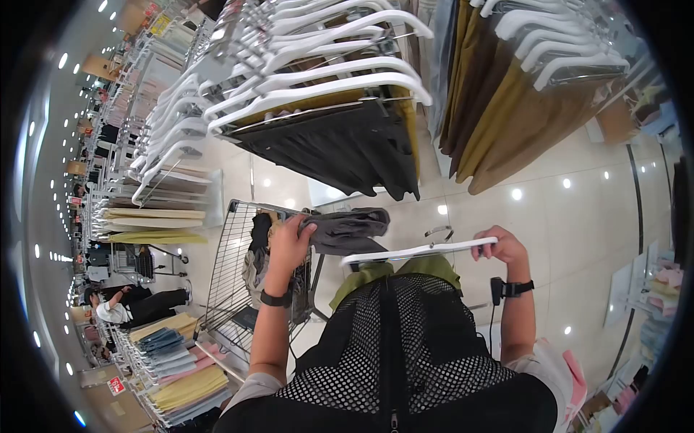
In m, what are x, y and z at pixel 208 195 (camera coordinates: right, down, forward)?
(-1.520, -0.182, 2.027)

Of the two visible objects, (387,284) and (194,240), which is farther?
(194,240)

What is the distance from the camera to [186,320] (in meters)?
1.62

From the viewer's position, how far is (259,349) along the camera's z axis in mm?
382

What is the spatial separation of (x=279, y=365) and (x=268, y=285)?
0.19m

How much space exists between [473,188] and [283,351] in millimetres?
972

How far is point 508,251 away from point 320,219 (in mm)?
435

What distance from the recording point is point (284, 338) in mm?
424

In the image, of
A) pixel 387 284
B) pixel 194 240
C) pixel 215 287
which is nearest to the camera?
pixel 387 284

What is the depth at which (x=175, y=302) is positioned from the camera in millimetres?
2004

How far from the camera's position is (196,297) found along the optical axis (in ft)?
6.74

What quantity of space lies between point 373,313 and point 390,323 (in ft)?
0.14

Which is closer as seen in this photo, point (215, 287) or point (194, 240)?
point (215, 287)

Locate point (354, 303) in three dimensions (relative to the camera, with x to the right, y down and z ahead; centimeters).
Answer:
(0.7, 18.2, 42.1)

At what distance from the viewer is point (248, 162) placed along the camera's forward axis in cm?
185.2

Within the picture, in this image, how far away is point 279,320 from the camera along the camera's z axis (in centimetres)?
42.0

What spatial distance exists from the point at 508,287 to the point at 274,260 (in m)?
0.54

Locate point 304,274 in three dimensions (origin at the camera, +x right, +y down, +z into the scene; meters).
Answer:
(-0.230, 0.311, 1.076)

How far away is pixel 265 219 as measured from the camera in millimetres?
1145

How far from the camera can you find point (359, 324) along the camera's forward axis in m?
0.34

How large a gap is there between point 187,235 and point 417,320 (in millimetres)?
1924

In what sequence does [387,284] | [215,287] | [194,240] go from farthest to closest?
[194,240]
[215,287]
[387,284]
